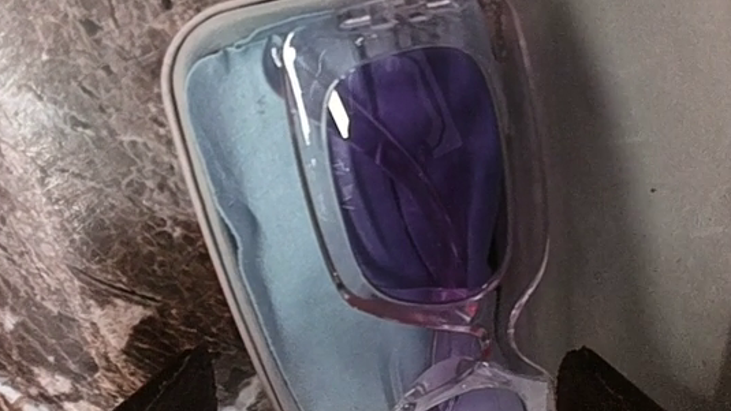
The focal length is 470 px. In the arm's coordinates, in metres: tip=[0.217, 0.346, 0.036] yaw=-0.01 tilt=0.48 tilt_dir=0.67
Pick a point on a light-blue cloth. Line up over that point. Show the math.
Light-blue cloth: at (347, 361)
Where the gripper would land: (360, 342)
Gap right in the image ≈ -0.004 m
Gap up in the image ≈ -0.005 m
Image right, in the arm's axes = (cos(yaw), sin(yaw)) = (cos(-0.01), sin(-0.01)) = (1.000, -0.010)
Image up, in the arm's axes = (-sin(yaw), cos(yaw)) = (0.010, 1.000)
Move = gap right · image right + gap up · image up = -0.004 · (1.000, -0.010) + (-0.005) · (0.010, 1.000) = (-0.004, -0.005) m
Goal = tip + move = (0.217, 0.346) + (-0.004, -0.005) = (0.213, 0.341) m
Distance to move = √((-0.004)² + (-0.005)²) = 0.006 m
Already lined up (within 0.02 m)? 0.006 < 0.02, so yes
